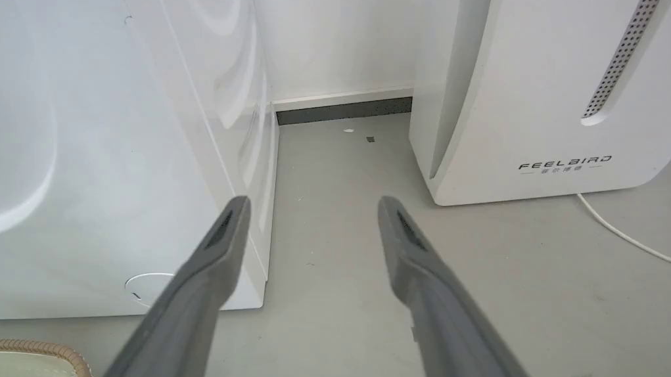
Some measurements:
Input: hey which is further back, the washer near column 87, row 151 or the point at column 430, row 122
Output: point at column 430, row 122
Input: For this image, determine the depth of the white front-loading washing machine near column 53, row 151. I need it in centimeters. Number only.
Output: 24.5
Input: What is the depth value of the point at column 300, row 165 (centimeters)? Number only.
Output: 73.2
